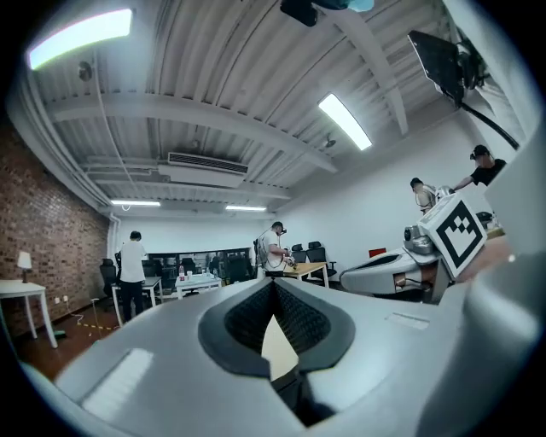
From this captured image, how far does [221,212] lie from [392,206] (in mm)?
4473

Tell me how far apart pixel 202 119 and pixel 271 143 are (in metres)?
1.01

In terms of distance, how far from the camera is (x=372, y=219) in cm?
229.7

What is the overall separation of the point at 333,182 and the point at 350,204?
2.396ft

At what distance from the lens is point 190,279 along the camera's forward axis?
187.3 cm

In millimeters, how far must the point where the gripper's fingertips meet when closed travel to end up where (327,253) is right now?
3481

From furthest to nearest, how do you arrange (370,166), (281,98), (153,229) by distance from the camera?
(153,229)
(370,166)
(281,98)

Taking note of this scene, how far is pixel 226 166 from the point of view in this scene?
210.8 centimetres

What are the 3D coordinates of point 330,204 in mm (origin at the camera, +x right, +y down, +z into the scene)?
(1477, -277, 3122)

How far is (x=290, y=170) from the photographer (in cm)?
307.9

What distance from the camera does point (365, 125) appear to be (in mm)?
1742

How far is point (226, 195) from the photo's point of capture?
3841 millimetres

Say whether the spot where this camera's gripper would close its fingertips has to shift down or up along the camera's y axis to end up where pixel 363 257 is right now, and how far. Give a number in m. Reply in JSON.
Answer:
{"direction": "down", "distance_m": 0.878}

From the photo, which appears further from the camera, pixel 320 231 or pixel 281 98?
pixel 320 231

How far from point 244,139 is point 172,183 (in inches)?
67.34

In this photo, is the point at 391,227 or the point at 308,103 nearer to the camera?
the point at 308,103

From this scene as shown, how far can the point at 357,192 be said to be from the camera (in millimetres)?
2566

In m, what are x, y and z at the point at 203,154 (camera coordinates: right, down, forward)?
(-1.284, -1.130, 2.068)

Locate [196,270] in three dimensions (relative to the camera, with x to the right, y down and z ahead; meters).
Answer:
(-2.482, 1.819, 3.614)

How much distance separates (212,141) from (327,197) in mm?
2893

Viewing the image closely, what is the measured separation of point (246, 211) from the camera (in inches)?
179.51

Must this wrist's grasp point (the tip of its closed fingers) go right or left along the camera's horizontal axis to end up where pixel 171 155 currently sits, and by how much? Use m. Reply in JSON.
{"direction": "left", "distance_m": 1.569}

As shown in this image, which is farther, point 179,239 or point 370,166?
point 179,239

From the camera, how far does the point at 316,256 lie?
3079 mm

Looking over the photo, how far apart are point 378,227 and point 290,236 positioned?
2.64 m

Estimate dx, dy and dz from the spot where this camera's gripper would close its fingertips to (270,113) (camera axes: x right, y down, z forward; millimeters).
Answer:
(-39, -1502, 1442)

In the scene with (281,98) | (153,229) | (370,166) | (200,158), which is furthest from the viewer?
(153,229)
